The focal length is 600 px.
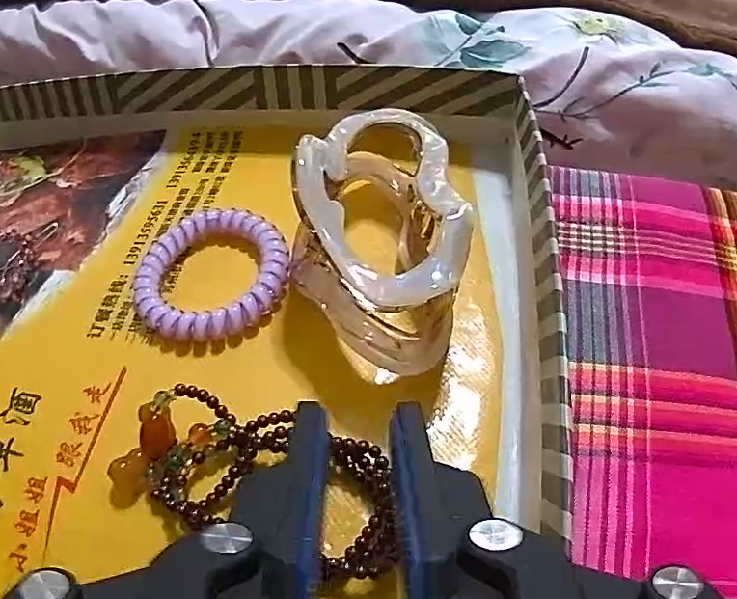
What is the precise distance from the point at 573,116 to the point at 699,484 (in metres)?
0.319

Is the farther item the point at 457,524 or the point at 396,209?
the point at 396,209

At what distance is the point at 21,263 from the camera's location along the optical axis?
0.201 metres

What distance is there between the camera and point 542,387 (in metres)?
0.139

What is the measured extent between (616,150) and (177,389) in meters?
0.358

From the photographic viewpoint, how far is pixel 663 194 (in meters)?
0.214

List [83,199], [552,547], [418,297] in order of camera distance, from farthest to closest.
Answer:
[83,199]
[418,297]
[552,547]

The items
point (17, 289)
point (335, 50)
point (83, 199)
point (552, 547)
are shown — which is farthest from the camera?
point (335, 50)

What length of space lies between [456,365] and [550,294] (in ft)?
0.119

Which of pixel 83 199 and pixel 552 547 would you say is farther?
pixel 83 199

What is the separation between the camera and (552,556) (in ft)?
0.244

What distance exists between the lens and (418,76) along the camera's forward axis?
0.216 m

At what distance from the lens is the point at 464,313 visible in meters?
0.180

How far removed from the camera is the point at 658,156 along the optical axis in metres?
0.390

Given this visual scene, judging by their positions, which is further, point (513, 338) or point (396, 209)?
point (396, 209)

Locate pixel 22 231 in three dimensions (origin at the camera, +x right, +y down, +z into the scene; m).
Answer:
(-0.142, -0.027, 0.214)

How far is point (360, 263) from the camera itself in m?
0.146

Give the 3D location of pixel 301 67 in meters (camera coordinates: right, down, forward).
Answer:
(-0.026, -0.092, 0.221)

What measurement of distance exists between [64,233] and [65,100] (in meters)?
0.079

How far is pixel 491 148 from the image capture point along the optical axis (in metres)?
0.228

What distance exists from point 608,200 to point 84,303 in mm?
195

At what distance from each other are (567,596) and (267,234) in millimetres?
151

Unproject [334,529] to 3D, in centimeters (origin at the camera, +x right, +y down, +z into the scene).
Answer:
(-0.8, 5.7, 13.9)
